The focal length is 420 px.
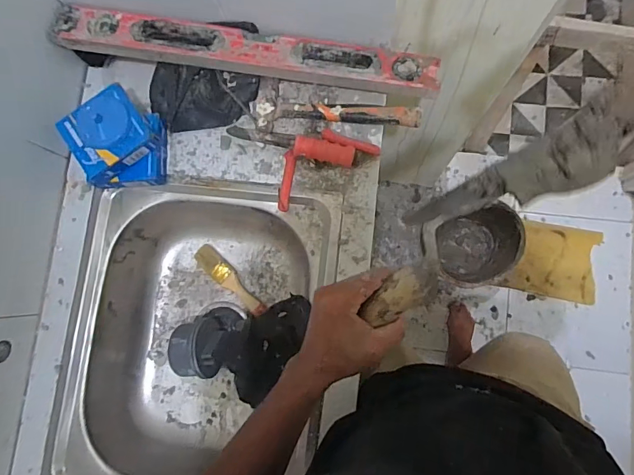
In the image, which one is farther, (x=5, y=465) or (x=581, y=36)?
(x=581, y=36)

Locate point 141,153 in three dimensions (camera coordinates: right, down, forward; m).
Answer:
(-0.259, -0.125, 0.639)

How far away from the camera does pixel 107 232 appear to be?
0.691 meters

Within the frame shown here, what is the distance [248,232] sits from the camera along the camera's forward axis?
78.6 centimetres

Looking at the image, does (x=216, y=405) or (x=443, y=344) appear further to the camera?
(x=443, y=344)

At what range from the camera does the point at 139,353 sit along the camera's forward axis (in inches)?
30.09

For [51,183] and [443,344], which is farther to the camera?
[443,344]

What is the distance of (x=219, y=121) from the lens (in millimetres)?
667

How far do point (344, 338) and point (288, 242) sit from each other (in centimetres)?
38.0

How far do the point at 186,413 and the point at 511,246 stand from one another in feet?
3.390

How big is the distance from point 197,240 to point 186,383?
0.840ft

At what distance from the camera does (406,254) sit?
4.820 ft

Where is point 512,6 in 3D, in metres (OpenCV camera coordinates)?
(0.260, -0.307, 0.550)

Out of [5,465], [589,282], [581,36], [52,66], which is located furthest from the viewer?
[589,282]

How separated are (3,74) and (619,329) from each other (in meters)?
1.722

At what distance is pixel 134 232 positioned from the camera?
2.402ft

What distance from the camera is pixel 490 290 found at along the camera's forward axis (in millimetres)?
1419

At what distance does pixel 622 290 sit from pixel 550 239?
0.283 m

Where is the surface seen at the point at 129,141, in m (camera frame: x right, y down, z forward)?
(-0.273, -0.140, 0.629)

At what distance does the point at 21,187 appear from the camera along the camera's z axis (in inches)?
28.74

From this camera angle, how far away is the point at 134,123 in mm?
630

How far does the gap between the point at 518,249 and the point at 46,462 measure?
122.2 cm

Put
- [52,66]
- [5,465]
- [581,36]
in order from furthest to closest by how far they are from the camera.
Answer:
[581,36], [52,66], [5,465]
